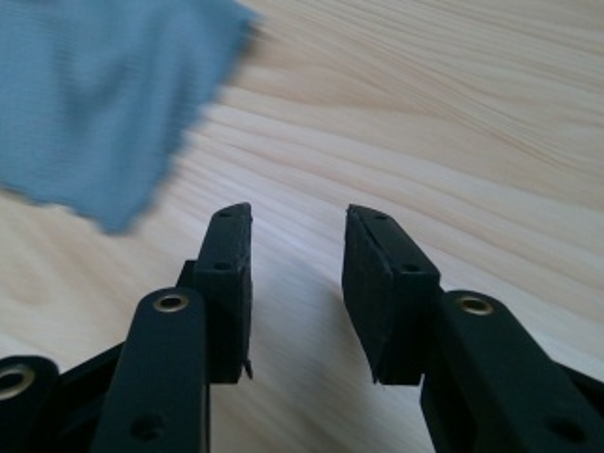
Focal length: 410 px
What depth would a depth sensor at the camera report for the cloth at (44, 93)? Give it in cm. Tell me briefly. Roughly 14.9 centimeters from the viewpoint.
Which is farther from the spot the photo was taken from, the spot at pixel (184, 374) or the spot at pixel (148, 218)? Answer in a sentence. That's the spot at pixel (148, 218).
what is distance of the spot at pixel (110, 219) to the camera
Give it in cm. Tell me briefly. Roughly 12.6 centimeters from the viewpoint.
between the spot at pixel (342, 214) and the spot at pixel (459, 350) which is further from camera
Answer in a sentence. The farther one is the spot at pixel (342, 214).
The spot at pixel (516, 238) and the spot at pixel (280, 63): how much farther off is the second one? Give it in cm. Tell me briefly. About 3.9 centimeters.
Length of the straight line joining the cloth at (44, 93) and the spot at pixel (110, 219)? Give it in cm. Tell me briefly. About 6.6 centimeters, straight-line.
